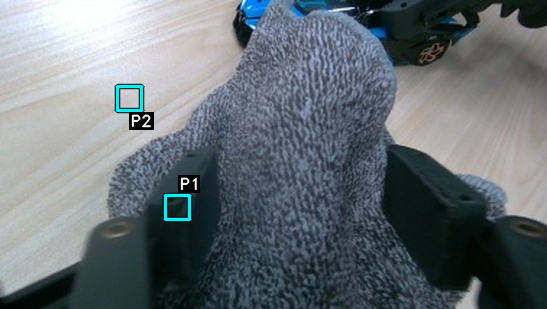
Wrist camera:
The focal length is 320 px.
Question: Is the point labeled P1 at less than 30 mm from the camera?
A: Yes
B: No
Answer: B

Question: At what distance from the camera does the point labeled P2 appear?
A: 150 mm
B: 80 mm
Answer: A

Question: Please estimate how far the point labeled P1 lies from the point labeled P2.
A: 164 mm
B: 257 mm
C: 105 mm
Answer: C

